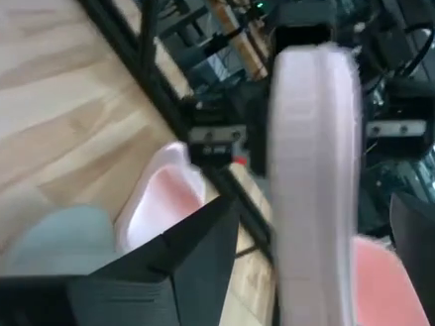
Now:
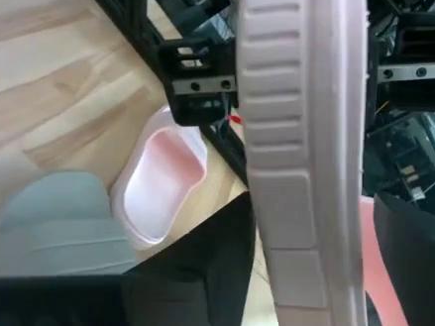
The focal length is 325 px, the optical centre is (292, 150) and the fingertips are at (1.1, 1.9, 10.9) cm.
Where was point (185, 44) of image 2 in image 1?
[206, 99]
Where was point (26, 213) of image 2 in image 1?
[40, 245]
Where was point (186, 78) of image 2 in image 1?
[201, 128]
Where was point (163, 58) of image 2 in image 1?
[183, 110]
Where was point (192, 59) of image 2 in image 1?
[208, 112]
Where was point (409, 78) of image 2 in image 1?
[394, 134]
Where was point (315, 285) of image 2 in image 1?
[317, 305]
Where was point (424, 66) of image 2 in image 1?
[406, 124]
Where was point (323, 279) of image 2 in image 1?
[323, 301]
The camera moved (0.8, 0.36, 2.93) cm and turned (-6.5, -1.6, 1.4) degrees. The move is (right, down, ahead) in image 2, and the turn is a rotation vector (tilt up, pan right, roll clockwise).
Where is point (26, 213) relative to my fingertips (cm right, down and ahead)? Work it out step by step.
Match in image 1: (40, 245)
Lens distortion: small
Corrected for the turn = (40, 245) rotated by (6.5, 1.6, -1.4) degrees = (62, 210)
Shift in x = 62 - 26 = 36 px
Pixels from centre = 62 - 292 = -230 px
Depth = (focal length × move right - pixels from centre × move ahead) / shift = (325 × 0.8 - (-230) × 2.93) / 36 = (260 - (-673.9)) / 36 = 933.9 / 36 = 25.9 cm
Right of the camera ≈ -21.5 cm
Down from the camera ≈ 5.1 cm
From the fingertips = (right, down, depth) - fingertips = (-21.5, 5.1, 25.9) - (1.1, 1.9, 10.9) = (-22.6, 3.2, 15.0) cm
Would closing now pinch that exact spot? no
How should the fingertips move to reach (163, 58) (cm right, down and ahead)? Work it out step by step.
Match in image 1: (183, 110)
Lens distortion: small
Corrected for the turn = (183, 110) rotated by (6.5, 1.6, -1.4) degrees = (190, 75)
Shift in x = 190 - 163 = 27 px
Pixels from centre = 190 - 292 = -102 px
Depth = (focal length × move right - pixels from centre × move ahead) / shift = (325 × 0.8 - (-102) × 2.93) / 27 = (260 - (-298.86)) / 27 = 558.86 / 27 = 20.7 cm
Right of the camera = (x - centre x) × depth / focal length = (163 - 292) × 20.7 / 325 = -8.2 cm
Down from the camera = (y - centre y) × depth / focal length = (58 - 150) × 20.7 / 325 = -5.9 cm
From the fingertips = (right, down, depth) - fingertips = (-8.2, -5.9, 20.7) - (1.1, 1.9, 10.9) = (-9.3, -7.8, 9.8) cm
Would closing now pinch that exact spot? no
